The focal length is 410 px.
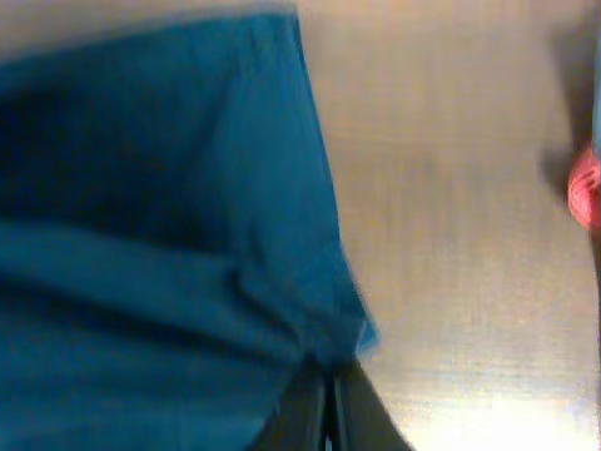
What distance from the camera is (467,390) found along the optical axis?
24.8 centimetres

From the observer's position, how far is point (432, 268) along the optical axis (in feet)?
0.875

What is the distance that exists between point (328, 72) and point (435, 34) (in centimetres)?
9.0

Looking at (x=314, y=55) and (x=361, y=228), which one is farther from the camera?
(x=314, y=55)

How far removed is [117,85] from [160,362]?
20.0 cm

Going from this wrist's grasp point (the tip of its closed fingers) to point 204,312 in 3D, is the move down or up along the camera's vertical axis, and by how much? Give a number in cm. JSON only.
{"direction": "down", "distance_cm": 2.2}

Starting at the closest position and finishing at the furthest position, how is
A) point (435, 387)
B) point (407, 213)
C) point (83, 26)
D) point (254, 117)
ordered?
point (435, 387), point (407, 213), point (254, 117), point (83, 26)

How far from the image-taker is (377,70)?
304 millimetres

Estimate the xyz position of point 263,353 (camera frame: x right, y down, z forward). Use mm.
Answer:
(-23, 82, 262)

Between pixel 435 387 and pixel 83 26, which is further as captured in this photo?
pixel 83 26

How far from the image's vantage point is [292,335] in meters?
0.263

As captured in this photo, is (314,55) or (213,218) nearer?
(213,218)

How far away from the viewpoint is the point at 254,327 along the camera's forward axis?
0.869 ft

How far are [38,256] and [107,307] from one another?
2.32 inches

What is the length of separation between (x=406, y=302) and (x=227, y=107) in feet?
0.615

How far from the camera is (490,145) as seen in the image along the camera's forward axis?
11.18 inches

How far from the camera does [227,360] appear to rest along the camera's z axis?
0.263m

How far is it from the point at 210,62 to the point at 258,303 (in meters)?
0.183

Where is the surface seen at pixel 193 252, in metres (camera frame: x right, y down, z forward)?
(-0.071, 0.018, 0.278)

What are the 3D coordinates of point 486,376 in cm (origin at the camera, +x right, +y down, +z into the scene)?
(11.8, 9.6, 24.9)

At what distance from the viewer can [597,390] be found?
242mm

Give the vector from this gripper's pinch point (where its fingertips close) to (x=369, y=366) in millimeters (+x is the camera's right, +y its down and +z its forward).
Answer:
(38, 55, 161)

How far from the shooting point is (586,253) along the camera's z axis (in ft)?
0.859

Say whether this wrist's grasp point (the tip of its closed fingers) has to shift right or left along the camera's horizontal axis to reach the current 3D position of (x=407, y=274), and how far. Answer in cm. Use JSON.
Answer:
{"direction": "right", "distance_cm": 6.5}

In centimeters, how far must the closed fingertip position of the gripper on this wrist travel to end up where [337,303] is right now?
17.2

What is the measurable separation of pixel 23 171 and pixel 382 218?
253mm

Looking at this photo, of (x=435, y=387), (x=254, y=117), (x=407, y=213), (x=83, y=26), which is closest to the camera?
(x=435, y=387)
